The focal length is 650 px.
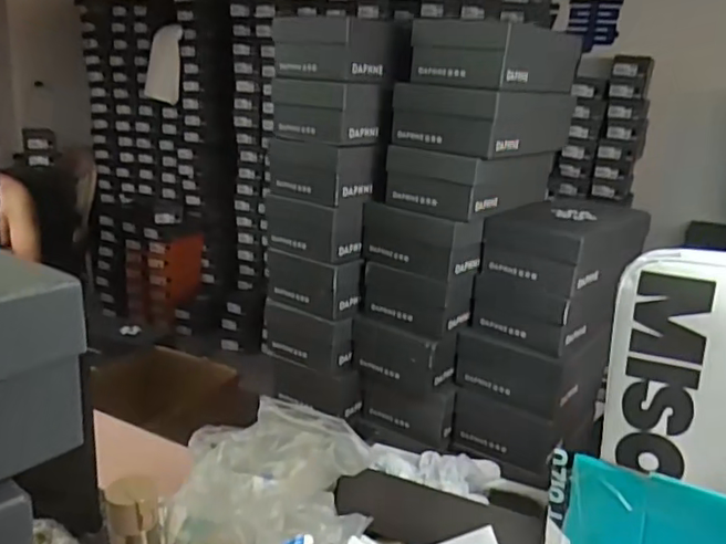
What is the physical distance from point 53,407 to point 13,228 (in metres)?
2.21

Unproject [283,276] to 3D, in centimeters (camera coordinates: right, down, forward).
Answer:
(-13.6, 0.9, 111.7)

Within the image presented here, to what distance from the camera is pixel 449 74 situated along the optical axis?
97.2 cm

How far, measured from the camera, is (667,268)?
0.69 metres

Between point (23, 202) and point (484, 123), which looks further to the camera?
point (23, 202)

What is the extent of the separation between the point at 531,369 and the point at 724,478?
13.23 inches

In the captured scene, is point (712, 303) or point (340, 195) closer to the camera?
point (712, 303)

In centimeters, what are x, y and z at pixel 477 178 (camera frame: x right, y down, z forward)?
(16.7, -13.7, 94.8)

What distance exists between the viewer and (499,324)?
103.2 centimetres

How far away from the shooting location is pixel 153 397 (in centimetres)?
204.6

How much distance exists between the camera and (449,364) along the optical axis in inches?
41.93

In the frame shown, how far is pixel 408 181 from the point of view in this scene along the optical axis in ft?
3.34

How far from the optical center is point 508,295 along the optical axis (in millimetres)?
1016

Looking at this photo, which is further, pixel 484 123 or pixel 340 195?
pixel 340 195

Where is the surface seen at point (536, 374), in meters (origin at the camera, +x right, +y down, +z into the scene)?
(0.267, 0.158, 1.000)

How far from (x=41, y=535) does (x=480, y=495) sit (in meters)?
0.64

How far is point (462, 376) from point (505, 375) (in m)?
0.07

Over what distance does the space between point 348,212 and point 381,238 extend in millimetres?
71

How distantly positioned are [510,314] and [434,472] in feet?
0.88

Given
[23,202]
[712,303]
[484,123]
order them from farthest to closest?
[23,202]
[484,123]
[712,303]

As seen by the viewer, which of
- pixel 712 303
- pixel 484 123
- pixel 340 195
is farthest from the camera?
pixel 340 195

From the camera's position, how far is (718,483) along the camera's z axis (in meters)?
0.71

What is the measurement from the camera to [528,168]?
3.454 feet
